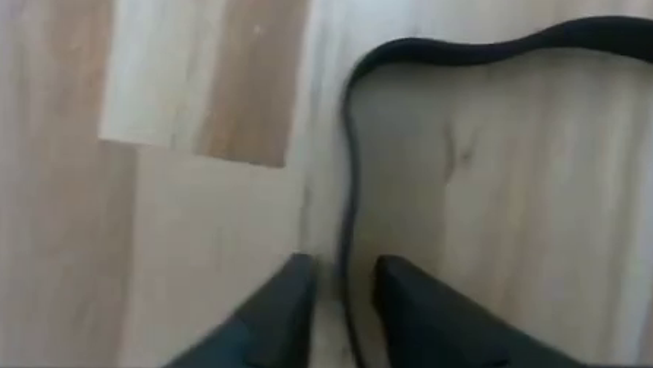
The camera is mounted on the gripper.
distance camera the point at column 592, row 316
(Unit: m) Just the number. 0.106
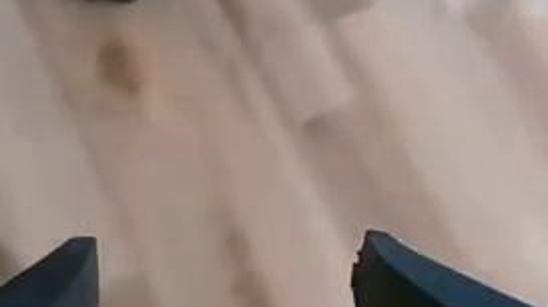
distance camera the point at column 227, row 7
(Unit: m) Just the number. 0.349
